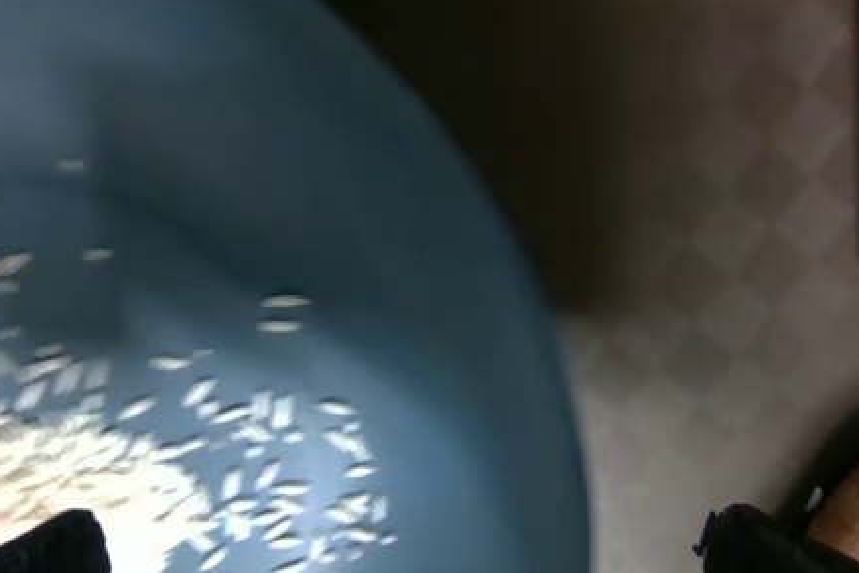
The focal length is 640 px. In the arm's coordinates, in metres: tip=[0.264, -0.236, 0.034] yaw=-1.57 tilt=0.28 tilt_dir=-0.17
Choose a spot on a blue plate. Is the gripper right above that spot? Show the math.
Blue plate: at (268, 178)
Going straight down, the gripper lands at: (388, 443)
Gap right in the image ~ -0.023 m
Gap up in the image ~ 0.054 m
Image right, in the arm's axes = (cos(yaw), sin(yaw)) = (cos(-1.57), sin(-1.57)) = (0.001, -1.000)
Image up, in the arm's axes = (-sin(yaw), cos(yaw)) = (1.000, 0.001)
Move = gap right * image right + gap up * image up = -0.023 * (0.001, -1.000) + 0.054 * (1.000, 0.001) = (0.054, 0.023) m
New position = tip + move = (0.264, -0.236) + (0.054, 0.023) = (0.318, -0.213) m
Length of the move = sqrt(0.054**2 + 0.023**2) = 0.059 m
Lined up (within 0.02 m)? 0.059 >= 0.02, so no
